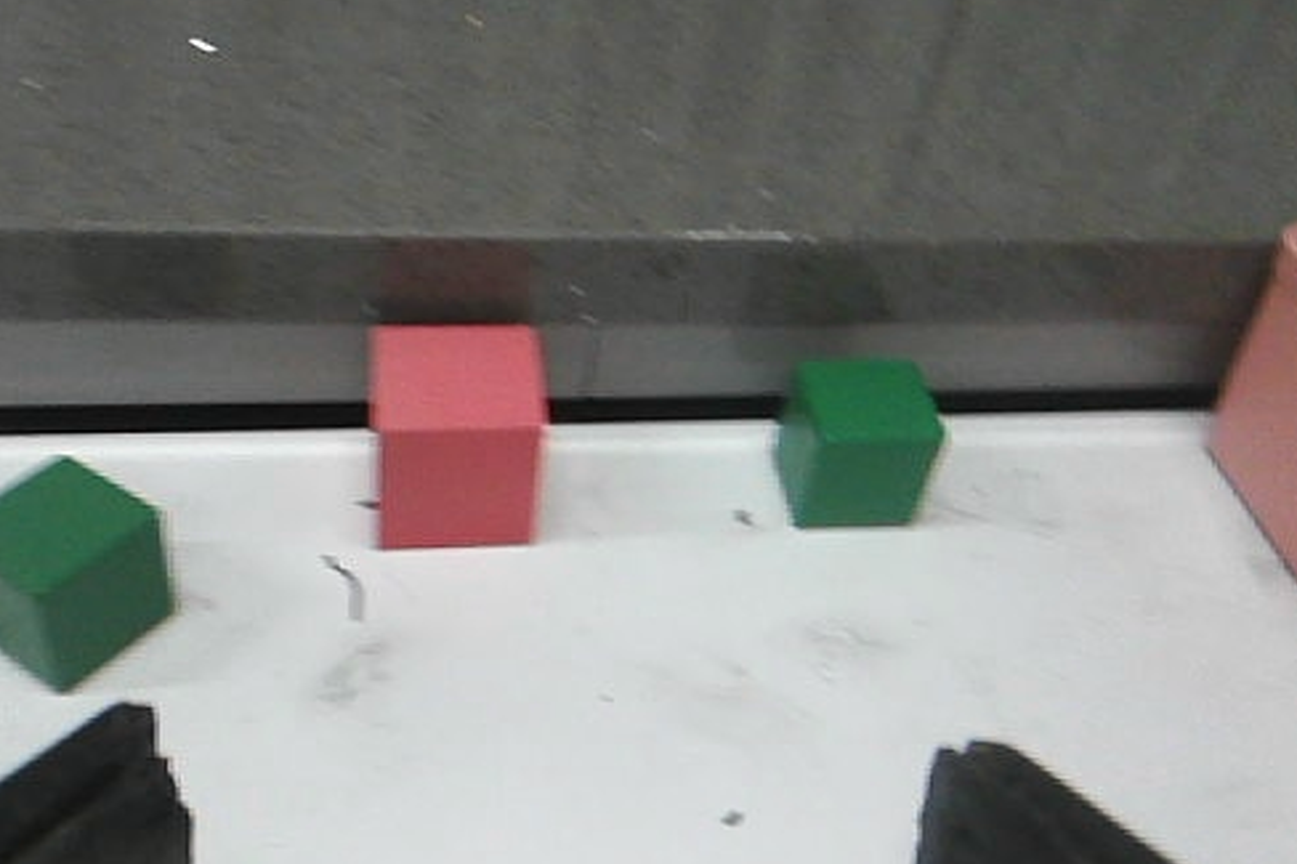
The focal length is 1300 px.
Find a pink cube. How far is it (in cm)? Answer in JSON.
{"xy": [455, 389], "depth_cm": 45.8}
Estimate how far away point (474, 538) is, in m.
0.483
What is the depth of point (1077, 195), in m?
0.525
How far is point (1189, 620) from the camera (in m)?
0.487
